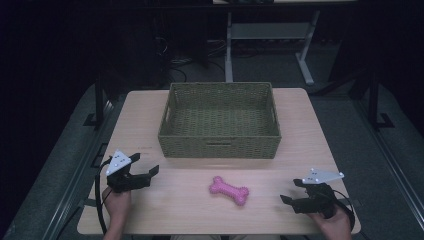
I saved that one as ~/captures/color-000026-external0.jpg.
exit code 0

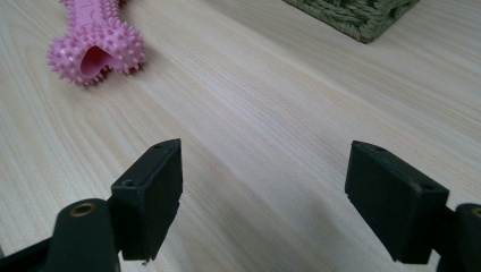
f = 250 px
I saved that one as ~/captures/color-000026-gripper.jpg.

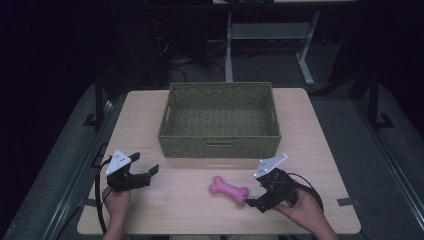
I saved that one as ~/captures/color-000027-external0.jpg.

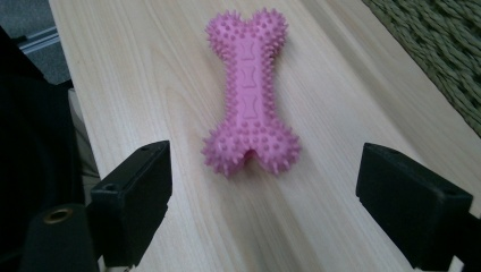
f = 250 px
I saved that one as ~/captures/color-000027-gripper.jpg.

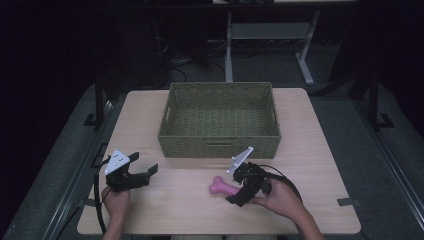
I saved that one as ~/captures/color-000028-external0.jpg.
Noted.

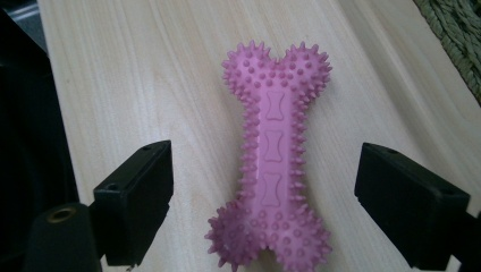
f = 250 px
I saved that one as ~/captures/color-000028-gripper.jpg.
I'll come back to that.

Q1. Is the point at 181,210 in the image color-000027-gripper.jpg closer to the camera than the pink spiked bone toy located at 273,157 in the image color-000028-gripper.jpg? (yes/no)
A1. no

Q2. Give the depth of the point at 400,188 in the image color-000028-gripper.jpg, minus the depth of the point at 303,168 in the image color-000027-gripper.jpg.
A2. -3in

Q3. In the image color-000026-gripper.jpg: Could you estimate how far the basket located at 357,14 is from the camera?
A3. 6in

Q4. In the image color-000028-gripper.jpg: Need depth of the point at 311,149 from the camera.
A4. 6in

